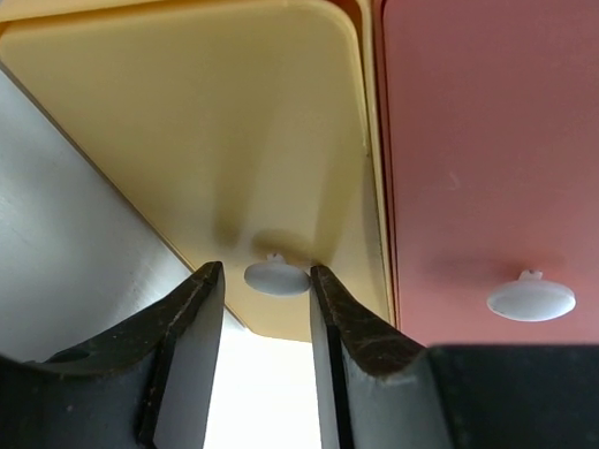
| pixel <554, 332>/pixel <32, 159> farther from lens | Pixel <554, 332> |
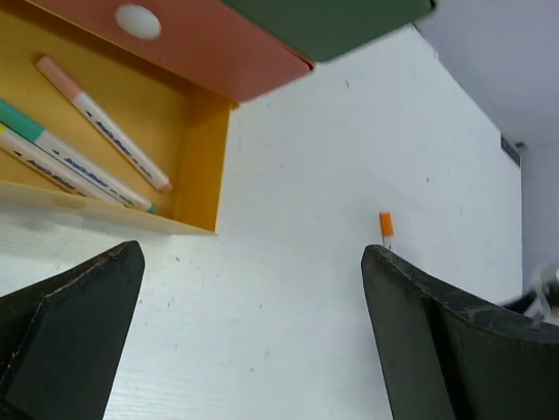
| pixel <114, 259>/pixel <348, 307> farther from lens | Pixel <348, 307> |
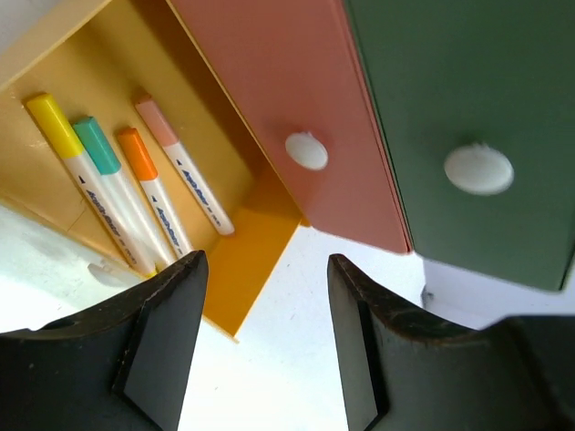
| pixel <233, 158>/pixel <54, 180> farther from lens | Pixel <233, 158> |
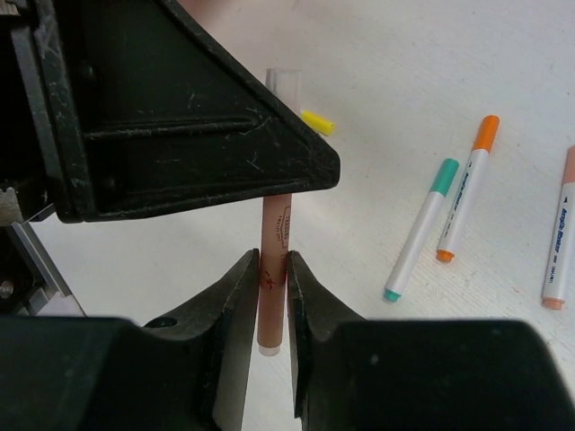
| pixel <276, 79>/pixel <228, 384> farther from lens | Pixel <276, 79> |
